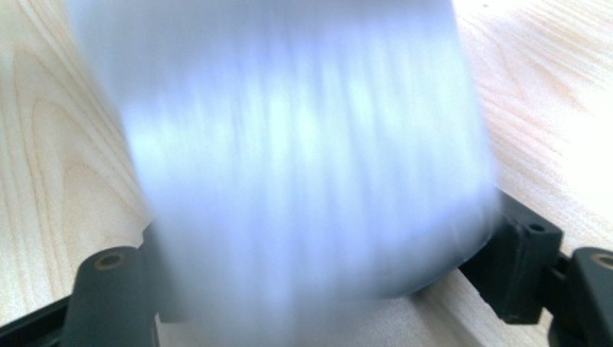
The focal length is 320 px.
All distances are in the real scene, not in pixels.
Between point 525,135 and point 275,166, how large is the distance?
106 mm

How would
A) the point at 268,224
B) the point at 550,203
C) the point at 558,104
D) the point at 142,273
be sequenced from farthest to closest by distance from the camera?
the point at 558,104 → the point at 550,203 → the point at 268,224 → the point at 142,273

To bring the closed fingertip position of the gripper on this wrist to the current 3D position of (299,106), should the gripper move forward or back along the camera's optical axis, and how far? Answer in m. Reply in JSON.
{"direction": "back", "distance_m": 0.023}

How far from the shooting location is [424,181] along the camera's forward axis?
81 millimetres

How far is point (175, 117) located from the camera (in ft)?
0.312

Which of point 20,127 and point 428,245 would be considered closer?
point 428,245

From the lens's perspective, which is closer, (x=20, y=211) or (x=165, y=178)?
(x=165, y=178)

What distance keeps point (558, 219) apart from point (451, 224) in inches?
2.42

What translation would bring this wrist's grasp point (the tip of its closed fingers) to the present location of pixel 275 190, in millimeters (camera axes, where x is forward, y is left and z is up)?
(-31, 17, 2)

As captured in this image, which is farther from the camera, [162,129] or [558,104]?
[558,104]

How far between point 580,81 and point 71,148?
0.718 feet

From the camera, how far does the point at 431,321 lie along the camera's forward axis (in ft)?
0.300

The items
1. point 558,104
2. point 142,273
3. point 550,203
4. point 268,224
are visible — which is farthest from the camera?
point 558,104

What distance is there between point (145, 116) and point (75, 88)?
0.069m

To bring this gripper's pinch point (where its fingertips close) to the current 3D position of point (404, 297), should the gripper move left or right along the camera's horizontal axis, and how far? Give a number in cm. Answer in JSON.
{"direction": "right", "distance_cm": 2.0}

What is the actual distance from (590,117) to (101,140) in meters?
0.200

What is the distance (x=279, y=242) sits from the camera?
7.7 cm

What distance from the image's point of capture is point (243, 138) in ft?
0.287

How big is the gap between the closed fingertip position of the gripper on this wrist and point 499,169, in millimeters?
64

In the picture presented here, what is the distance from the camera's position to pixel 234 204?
0.266 feet

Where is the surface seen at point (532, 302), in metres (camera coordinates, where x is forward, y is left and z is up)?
(0.066, -0.048, -0.028)

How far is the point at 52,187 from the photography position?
0.116 m

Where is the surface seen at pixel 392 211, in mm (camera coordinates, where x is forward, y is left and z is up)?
(78, -21, -10)

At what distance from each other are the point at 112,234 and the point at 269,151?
0.066m

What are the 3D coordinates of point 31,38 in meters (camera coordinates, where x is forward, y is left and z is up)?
(0.160, 0.140, 0.069)

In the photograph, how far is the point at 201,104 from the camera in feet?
0.310

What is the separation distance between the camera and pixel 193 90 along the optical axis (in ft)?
0.319
